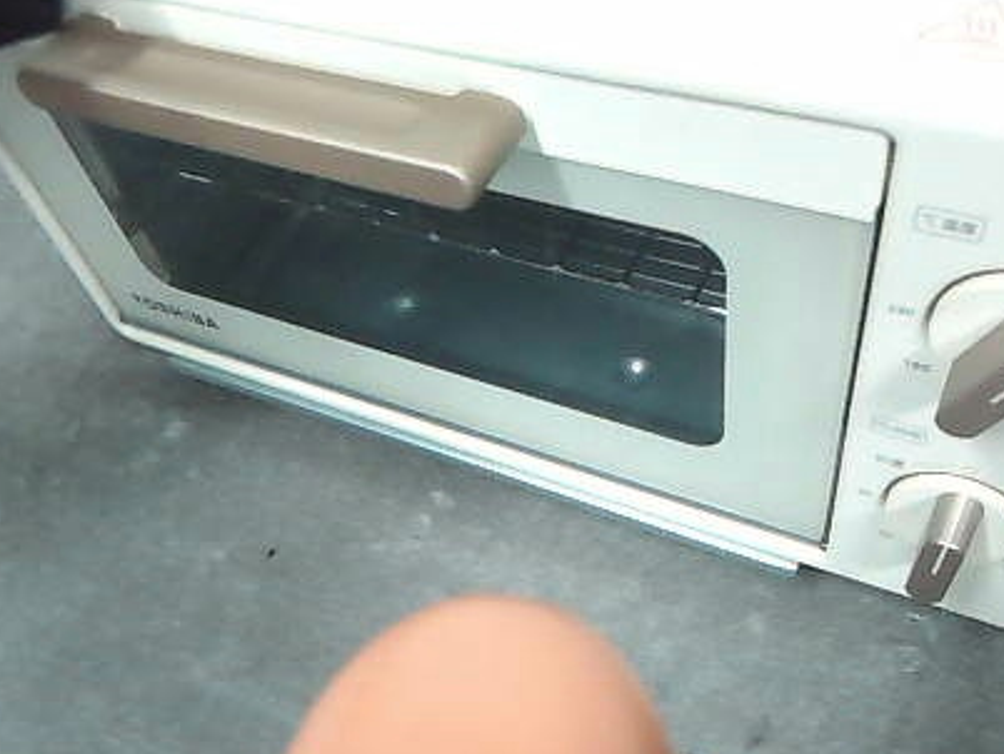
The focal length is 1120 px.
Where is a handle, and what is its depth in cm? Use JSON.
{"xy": [430, 148], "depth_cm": 24.2}
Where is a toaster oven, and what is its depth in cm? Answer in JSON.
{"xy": [792, 305], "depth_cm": 26.9}
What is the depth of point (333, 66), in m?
0.267
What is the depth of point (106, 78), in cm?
27.9
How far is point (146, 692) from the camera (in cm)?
41.2
